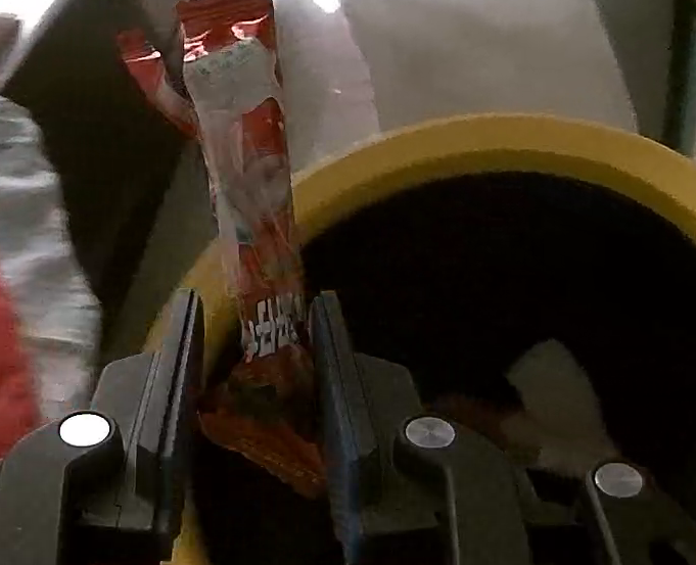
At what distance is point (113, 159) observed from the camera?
0.915 m

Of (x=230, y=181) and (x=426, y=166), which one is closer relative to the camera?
(x=230, y=181)

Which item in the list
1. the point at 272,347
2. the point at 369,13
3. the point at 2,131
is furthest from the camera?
the point at 369,13

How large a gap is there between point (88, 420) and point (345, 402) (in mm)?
37

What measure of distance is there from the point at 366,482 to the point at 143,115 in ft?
3.344

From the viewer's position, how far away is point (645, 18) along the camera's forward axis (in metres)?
0.611

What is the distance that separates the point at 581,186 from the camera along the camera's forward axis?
10.72 inches

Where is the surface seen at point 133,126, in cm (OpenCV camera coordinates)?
(-35.0, -25.1, 95.9)

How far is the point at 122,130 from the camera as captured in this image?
3.051ft

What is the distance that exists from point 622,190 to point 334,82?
961mm

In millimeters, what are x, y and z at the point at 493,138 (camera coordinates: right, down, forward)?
(68, -64, 281)

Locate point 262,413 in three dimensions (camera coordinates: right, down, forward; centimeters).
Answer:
(-1.5, 2.4, 11.3)

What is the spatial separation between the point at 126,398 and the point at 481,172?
0.231m

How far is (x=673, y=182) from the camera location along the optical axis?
0.241 m

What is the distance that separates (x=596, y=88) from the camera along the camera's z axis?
952mm

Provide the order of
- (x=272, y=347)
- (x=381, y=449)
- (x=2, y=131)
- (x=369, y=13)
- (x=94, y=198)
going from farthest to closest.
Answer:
(x=369, y=13)
(x=94, y=198)
(x=2, y=131)
(x=272, y=347)
(x=381, y=449)

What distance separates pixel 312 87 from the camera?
1153mm

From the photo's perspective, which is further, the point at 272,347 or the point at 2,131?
the point at 2,131

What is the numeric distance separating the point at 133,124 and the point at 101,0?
0.213m

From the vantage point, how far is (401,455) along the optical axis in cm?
8.3

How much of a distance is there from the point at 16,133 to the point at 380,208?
0.298 metres

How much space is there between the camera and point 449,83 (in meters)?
1.060

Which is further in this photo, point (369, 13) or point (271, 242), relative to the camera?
point (369, 13)
